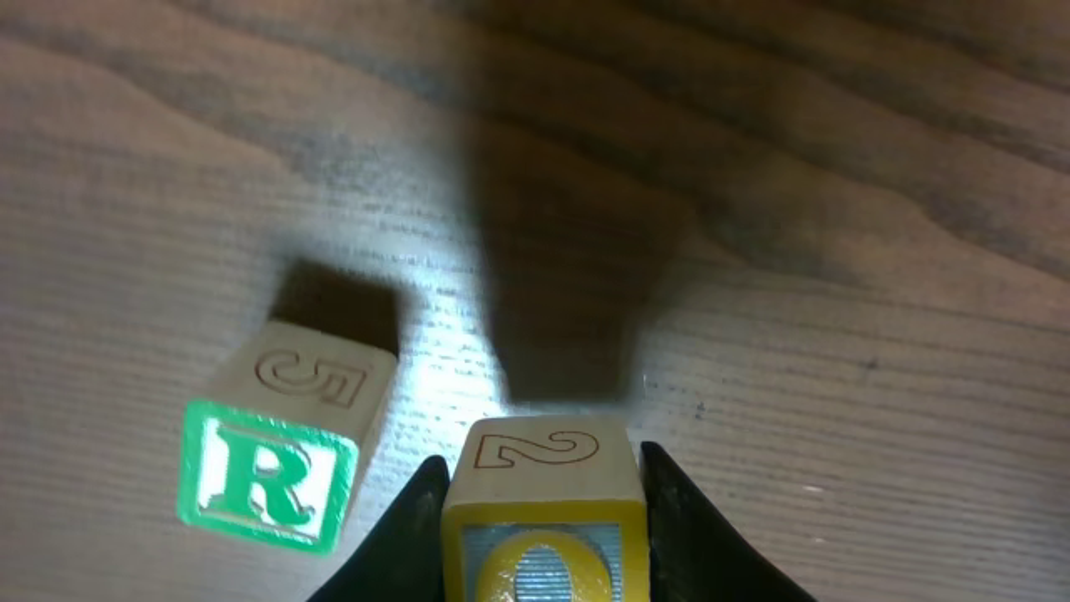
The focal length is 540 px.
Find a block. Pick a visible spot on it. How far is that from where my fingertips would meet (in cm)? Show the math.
Where the fingertips would meet: at (528, 497), depth ≈ 9.5 cm
Block: at (544, 509), depth ≈ 7.5 cm
Forward = object depth − fingertip depth = 7.5 − 9.5 = -2.0 cm
Right of the fingertips ≈ 0.2 cm
Down from the fingertips ≈ -0.6 cm
Straight-line distance = √(forward² + right² + down²) = √((-2.0)² + 0.2² + (-0.6)²) = 2.1 cm
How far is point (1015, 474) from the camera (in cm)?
12.9
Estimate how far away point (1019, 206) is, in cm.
10.4
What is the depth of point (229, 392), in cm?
9.4
